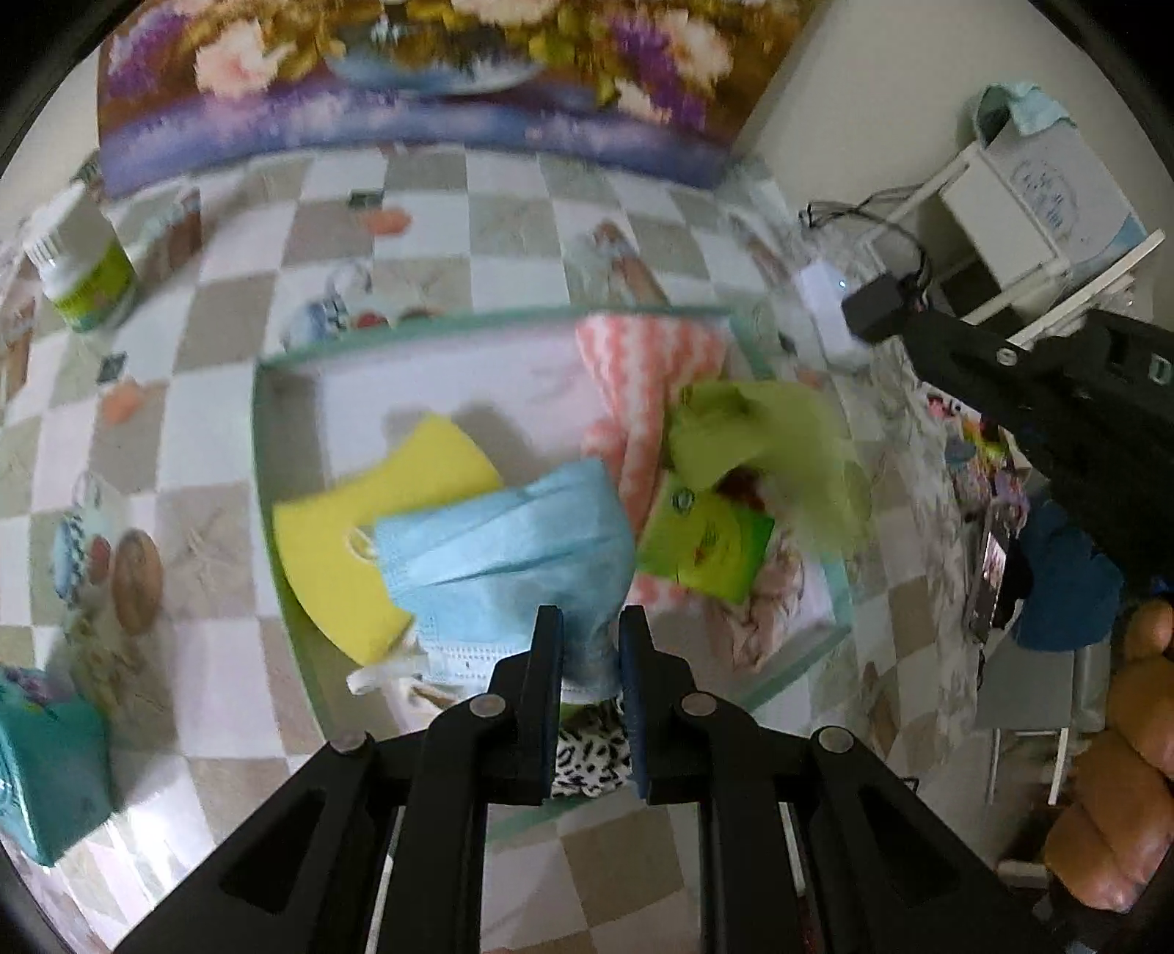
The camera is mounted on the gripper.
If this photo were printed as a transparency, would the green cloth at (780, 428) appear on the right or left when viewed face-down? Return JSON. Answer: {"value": "left"}
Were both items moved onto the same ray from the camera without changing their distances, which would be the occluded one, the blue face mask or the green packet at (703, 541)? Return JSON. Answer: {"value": "the green packet"}
